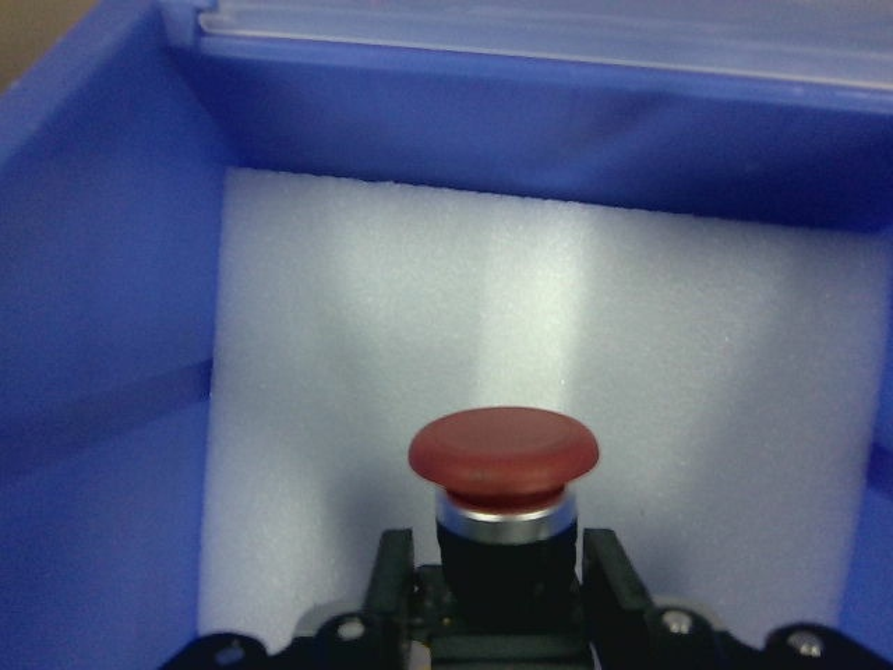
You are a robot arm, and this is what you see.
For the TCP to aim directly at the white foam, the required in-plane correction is 57 mm to the right and 53 mm up.
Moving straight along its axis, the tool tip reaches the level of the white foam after 15 mm.
